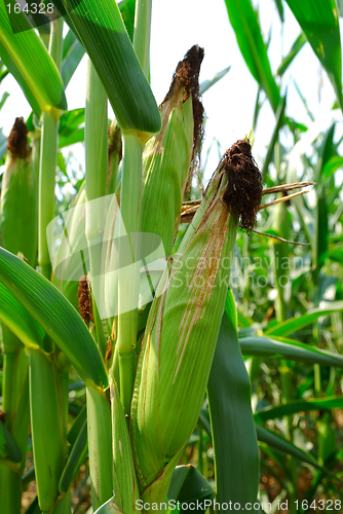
Input: How long is the corn husk near (186, 327) (cm)?
Output: 24.7 cm
Input: Please report the distance between the lens and the green leaf near (232, 416). Report lengths in cm.
Output: 40.9 cm
Input: Depth reading at the green stem near (97, 183) (cm)?
Output: 38.7 cm
